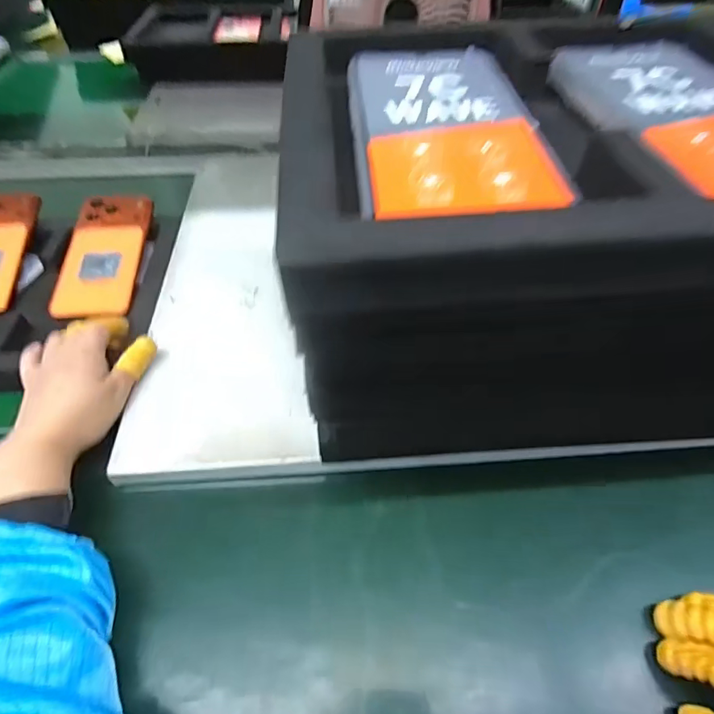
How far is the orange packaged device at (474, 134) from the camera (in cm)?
20.6
